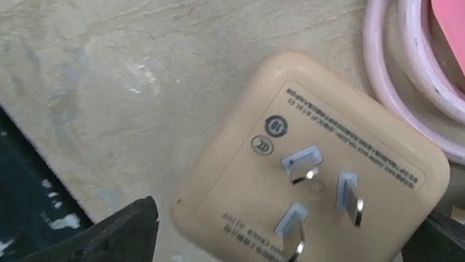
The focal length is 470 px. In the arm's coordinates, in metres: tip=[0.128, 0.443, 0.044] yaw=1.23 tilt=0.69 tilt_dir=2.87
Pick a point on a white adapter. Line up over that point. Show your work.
White adapter: pixel (313, 187)
Spot straight below the gripper: (277, 212)
Offset right in the image ≈ 0.011 m
Offset up in the image ≈ 0.016 m
Image right, in the arm's axes = (cos(yaw), sin(yaw)) = (cos(1.23), sin(1.23)) = (0.334, 0.942)
Image up, in the arm's axes = (-sin(yaw), cos(yaw)) = (-0.942, 0.334)
Move = offset right * image right + offset up * image up = 0.011 * (0.334, 0.942) + 0.016 * (-0.942, 0.334) = (-0.011, 0.016) m
New position = tip + move = (0.128, 0.443) + (-0.011, 0.016) = (0.117, 0.459) m
Distance to move = sqrt((-0.011)^2 + 0.016^2) = 0.019 m
Lined up before moving (within 0.02 m)? 0.019 < 0.02, so yes
